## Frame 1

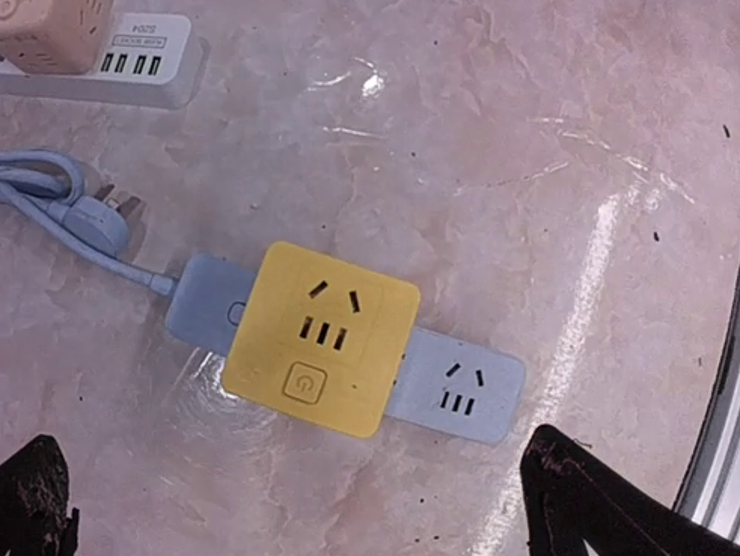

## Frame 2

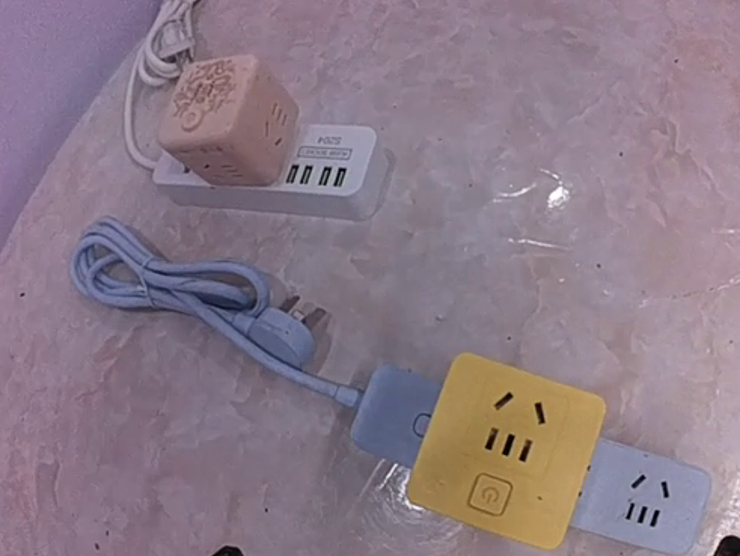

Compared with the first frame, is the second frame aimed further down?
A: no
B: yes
A
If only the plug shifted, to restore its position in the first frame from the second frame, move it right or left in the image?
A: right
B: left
B
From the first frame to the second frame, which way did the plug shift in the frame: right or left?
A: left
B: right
B
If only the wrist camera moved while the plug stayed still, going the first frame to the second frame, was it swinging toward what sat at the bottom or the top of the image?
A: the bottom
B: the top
B
